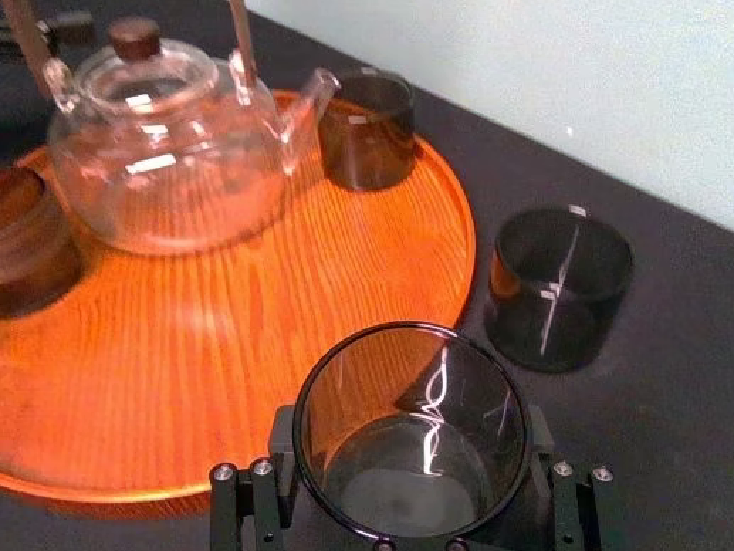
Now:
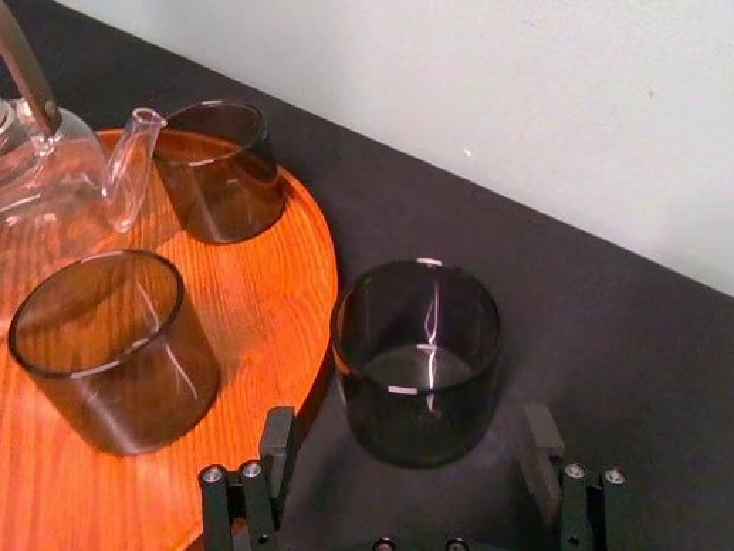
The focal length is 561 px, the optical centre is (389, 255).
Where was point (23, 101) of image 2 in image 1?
[236, 58]
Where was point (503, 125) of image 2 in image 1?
[608, 108]
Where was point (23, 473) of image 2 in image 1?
[230, 353]
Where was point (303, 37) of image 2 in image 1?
[424, 20]
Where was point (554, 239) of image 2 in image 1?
[647, 209]
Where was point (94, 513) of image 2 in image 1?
[293, 385]
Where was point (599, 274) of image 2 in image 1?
[688, 240]
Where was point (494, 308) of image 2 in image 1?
[622, 248]
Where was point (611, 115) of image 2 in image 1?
[712, 104]
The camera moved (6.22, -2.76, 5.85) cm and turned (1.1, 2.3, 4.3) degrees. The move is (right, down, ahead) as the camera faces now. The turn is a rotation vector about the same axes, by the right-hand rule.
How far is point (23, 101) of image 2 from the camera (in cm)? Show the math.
Match in image 1: (236, 58)
Lens distortion: small
With the camera's turn undone = (236, 58) rotated by (-1.1, -2.3, -4.3) degrees = (198, 81)
Parallax in x = 198 - 23 = 175 px
Pixels from centre = 198 - 389 = -191 px
Depth = (focal length * move right - pixels from centre * move ahead) / parallax = (561 * 6.22 - (-191) * 5.85) / 175 = (3489.42 - (-1117.35)) / 175 = 4606.77 / 175 = 26.3 cm
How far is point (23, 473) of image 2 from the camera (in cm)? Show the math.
Match in image 1: (230, 353)
Lens distortion: small
With the camera's turn undone = (230, 353) rotated by (-1.1, -2.3, -4.3) degrees = (213, 378)
Parallax in x = 213 - 23 = 190 px
Pixels from centre = 213 - 389 = -176 px
Depth = (focal length * move right - pixels from centre * move ahead) / parallax = (561 * 6.22 - (-176) * 5.85) / 190 = (3489.42 - (-1029.6)) / 190 = 4519.02 / 190 = 23.8 cm
